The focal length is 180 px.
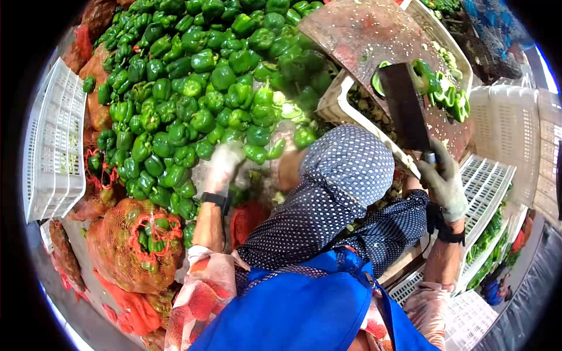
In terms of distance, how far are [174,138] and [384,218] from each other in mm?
673

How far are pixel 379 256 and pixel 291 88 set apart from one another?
1.845 ft

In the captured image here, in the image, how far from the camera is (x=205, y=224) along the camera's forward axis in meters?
0.338

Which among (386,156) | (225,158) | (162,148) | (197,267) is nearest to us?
(386,156)

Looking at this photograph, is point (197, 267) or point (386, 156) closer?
point (386, 156)

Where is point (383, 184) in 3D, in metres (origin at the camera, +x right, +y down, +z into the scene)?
(0.115, 0.004, 0.220)

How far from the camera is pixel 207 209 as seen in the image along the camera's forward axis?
35.1 cm

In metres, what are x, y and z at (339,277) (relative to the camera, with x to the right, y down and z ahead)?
(0.056, 0.125, 0.205)

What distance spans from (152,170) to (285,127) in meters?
0.479

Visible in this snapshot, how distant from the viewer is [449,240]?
21.9 cm

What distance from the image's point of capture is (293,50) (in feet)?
1.498

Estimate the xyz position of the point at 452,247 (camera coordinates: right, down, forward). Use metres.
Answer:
(0.278, 0.119, 0.214)

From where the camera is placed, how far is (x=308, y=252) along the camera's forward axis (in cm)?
29.2

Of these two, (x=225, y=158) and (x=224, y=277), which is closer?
(x=224, y=277)

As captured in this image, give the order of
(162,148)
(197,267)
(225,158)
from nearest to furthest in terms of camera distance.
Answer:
(197,267) < (225,158) < (162,148)

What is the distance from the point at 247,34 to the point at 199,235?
633mm

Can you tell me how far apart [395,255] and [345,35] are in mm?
557

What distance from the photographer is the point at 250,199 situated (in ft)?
2.074

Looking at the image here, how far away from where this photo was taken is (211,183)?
1.214 ft

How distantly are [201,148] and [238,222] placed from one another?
1.002ft

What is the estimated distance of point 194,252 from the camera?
303 mm

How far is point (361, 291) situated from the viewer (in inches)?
7.39

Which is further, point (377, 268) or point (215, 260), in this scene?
point (377, 268)
